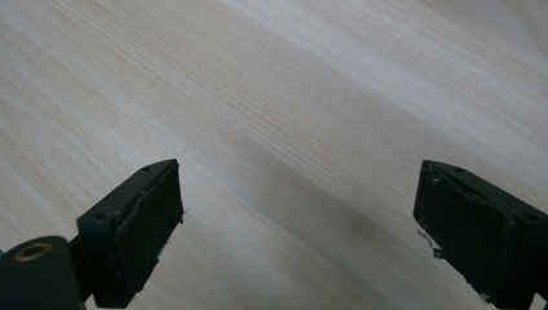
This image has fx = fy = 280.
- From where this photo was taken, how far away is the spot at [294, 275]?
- ~13.0 centimeters.
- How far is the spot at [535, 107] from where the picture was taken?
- ~11.8 centimeters.
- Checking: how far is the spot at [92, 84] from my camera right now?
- ~15.9 centimeters.
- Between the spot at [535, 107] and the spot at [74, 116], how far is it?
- ~22.9 centimeters.
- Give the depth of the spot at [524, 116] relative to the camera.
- ~11.9 centimeters.
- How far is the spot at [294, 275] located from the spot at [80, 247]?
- ~9.4 centimeters.
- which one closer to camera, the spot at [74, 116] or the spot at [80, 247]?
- The spot at [80, 247].
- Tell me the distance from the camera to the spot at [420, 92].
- ~12.7 centimeters.
